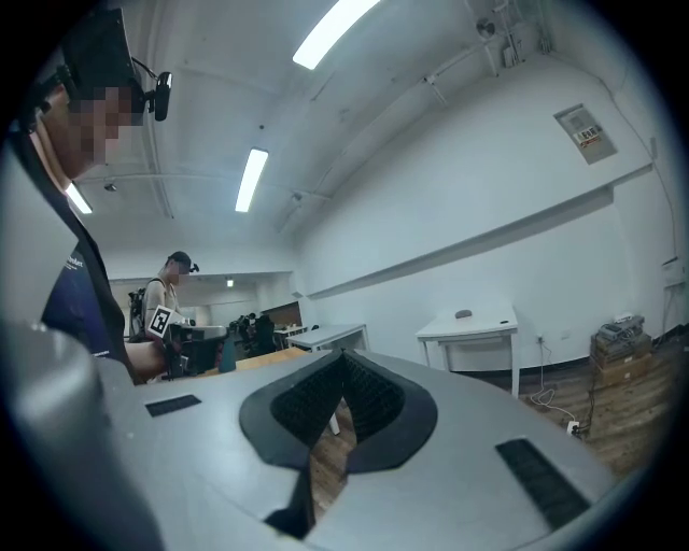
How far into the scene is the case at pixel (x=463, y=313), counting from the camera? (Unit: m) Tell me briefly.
The depth is 1.41 m.
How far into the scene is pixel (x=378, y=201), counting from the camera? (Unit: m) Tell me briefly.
The depth is 2.24 m.
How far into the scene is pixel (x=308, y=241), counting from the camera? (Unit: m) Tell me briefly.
The depth is 3.78 m.
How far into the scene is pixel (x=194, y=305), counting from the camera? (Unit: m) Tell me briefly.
The depth is 5.14 m.
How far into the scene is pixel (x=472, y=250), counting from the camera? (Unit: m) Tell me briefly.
The depth is 1.53 m.
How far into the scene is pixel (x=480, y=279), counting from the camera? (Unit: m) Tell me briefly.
The depth is 1.47 m.
